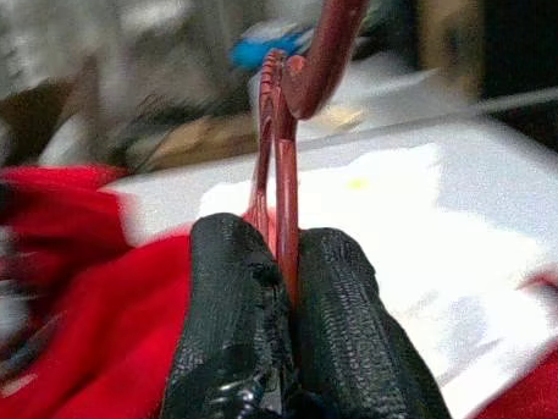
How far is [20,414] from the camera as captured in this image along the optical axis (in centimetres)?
27.3

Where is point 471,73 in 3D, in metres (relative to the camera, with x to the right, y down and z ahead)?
(0.322, -0.227, 0.852)

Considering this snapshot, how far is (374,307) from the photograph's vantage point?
0.228ft

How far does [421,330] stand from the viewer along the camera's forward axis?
30.2cm

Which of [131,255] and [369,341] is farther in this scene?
[131,255]

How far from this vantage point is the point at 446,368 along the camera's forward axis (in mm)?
291

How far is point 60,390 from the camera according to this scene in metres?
0.274

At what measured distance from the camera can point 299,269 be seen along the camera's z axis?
0.081 m

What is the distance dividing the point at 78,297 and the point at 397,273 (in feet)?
0.664

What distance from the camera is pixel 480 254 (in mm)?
329

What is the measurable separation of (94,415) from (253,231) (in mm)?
226

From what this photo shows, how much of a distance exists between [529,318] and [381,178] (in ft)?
0.989

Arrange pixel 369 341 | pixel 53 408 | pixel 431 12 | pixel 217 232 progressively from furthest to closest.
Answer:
pixel 431 12
pixel 53 408
pixel 217 232
pixel 369 341

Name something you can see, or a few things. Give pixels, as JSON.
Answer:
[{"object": "red hanger", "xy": [322, 29]}]

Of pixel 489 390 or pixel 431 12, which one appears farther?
pixel 431 12

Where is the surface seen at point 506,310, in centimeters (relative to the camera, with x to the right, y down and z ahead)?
(13.2, 6.0, 29.8)

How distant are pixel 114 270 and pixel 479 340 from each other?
0.729 feet

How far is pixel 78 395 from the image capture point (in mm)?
271
